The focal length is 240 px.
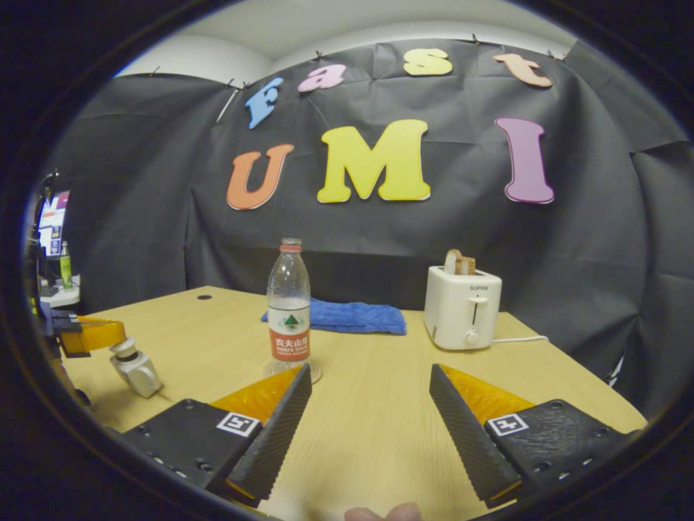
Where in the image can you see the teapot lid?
(123, 348)

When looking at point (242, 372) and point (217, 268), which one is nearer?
point (242, 372)

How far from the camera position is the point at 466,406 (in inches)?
3.00

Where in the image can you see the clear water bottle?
[288, 305]

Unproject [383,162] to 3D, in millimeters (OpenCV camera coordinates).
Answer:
(103, -335, 644)

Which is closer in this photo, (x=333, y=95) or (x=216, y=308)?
(x=216, y=308)

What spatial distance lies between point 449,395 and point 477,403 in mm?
17

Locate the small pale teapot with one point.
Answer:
(142, 377)

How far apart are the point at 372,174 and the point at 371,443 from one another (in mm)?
708

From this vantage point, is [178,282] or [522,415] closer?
[522,415]

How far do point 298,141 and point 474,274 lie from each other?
81.2 cm

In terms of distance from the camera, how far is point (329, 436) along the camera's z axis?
188mm

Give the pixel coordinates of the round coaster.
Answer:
[315, 373]

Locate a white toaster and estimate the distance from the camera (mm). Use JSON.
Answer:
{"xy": [461, 309], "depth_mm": 366}

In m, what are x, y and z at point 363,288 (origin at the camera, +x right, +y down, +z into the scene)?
(0.047, 0.095, 0.688)

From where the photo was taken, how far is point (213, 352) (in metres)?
0.37

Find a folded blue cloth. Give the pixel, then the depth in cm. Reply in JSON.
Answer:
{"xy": [356, 316], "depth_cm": 56.7}

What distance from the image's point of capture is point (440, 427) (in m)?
0.19

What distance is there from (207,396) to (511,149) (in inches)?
34.98

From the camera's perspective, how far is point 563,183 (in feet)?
1.29

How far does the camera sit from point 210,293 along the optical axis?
0.81 m

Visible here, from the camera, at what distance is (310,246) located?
73.8cm

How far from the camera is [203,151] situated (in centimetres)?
106.2
